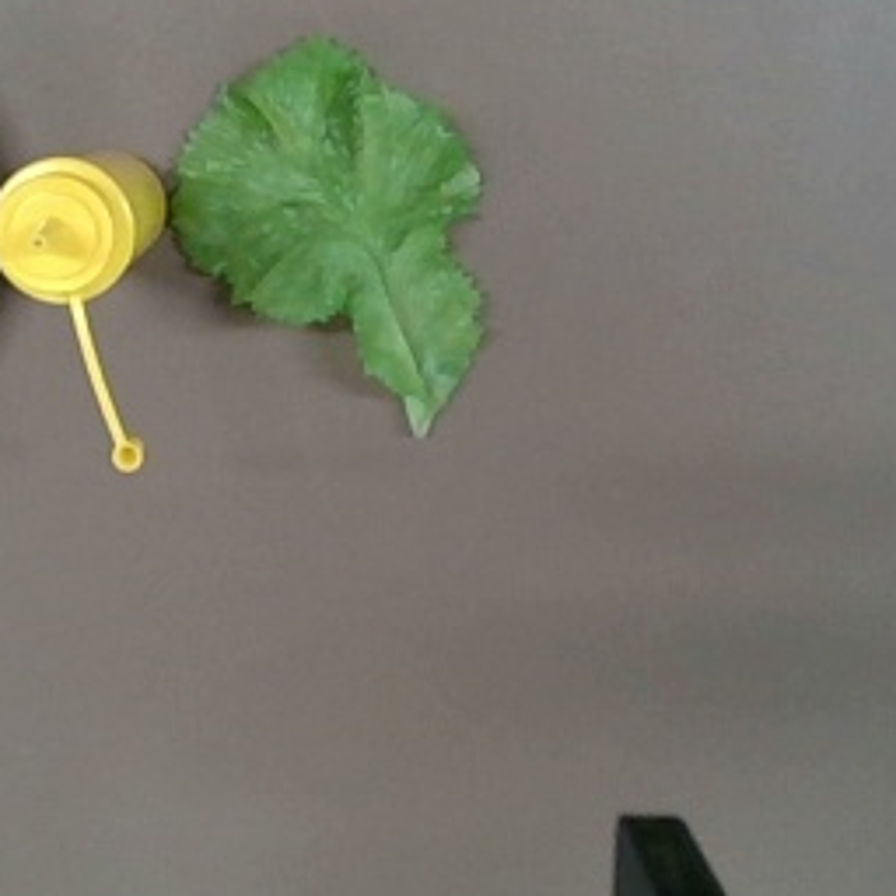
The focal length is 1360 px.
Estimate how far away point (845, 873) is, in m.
0.64
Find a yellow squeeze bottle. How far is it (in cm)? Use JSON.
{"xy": [82, 215], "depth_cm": 42.9}
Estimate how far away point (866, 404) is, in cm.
60.2
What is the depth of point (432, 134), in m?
0.56
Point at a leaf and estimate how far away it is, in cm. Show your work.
Pixel: (323, 190)
Edges: (209, 113), (481, 310)
Span in pixels = sqrt((481 - 209)**2 + (310 - 113)**2) = 336 px
Physical span ~ 14.3 cm
Depth = focal length * physical span / span in pixels = 1360 * 14.3 / 336 = 57.9 cm
